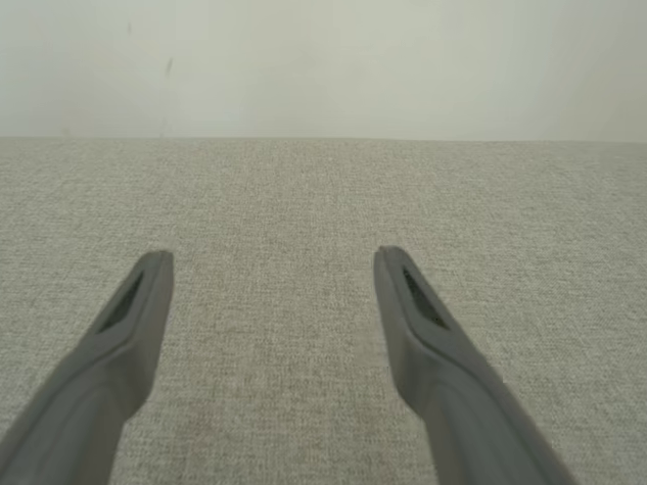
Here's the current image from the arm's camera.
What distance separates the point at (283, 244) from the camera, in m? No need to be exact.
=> Around 0.22 m.
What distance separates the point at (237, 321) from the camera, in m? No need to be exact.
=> Around 0.18 m.
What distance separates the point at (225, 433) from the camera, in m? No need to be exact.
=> Around 0.14 m.
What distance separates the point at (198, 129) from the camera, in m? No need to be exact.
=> Around 0.51 m.
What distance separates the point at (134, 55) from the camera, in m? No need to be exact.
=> Around 0.46 m.
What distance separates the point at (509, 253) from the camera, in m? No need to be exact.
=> Around 0.22 m.
